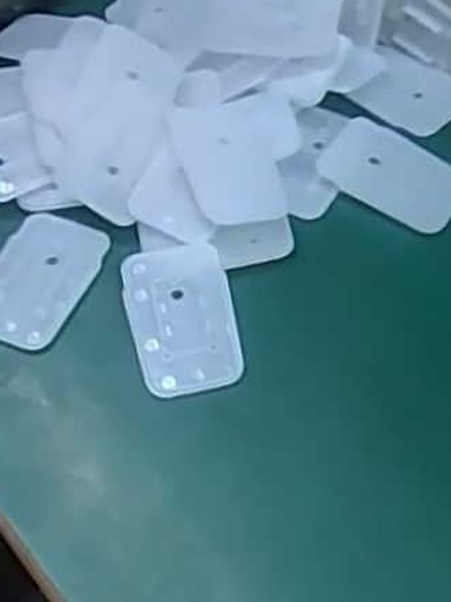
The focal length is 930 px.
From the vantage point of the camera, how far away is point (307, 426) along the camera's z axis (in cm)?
38.8

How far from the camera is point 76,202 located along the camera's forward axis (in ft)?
1.45

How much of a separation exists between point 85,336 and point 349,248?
12.7cm

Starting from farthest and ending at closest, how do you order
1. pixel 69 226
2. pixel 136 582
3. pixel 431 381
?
pixel 69 226, pixel 431 381, pixel 136 582

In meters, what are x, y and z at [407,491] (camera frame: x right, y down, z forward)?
(0.074, 0.078, 0.373)

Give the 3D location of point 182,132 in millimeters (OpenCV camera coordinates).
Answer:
(-20, -79, 446)

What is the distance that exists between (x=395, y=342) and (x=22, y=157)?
7.73 inches

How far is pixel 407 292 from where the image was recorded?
42.1 cm

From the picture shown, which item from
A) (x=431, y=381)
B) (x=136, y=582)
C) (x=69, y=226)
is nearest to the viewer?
(x=136, y=582)

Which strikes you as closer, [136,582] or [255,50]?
[136,582]

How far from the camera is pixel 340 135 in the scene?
1.531ft

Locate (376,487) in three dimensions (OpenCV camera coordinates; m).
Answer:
(0.061, 0.076, 0.373)

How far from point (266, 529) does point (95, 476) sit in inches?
2.83

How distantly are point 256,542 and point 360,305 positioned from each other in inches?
4.64

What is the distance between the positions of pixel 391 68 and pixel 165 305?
0.18m

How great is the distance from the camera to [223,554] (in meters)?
0.36

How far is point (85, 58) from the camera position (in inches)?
18.16

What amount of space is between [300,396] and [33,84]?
202 millimetres

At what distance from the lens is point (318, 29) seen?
471 mm

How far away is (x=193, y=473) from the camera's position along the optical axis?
1.235 ft

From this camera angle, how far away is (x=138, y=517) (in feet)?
1.20

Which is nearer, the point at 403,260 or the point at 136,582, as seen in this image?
the point at 136,582

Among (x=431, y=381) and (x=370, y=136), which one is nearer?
(x=431, y=381)
